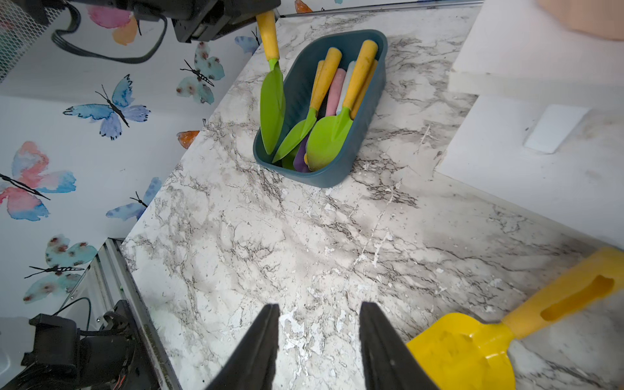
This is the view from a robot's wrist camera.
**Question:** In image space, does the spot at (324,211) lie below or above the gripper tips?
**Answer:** In the image, the spot at (324,211) is above the gripper tips.

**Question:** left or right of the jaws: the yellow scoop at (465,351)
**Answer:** Looks like right.

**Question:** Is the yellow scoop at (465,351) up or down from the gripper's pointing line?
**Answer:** Go down.

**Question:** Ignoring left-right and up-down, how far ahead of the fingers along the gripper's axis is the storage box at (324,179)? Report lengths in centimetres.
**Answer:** 20.5 cm forward.

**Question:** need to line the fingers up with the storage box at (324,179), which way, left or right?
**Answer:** Right for the storage box at (324,179).

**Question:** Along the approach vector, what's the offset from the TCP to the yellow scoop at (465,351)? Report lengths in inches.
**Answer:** I'd say 2.4 in.

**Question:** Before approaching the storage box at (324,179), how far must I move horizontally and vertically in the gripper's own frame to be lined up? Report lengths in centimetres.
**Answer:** Move the gripper 1.3 cm right and 2.6 cm down.

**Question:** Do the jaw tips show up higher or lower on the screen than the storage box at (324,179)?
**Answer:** The jaw tips are lower in the picture.

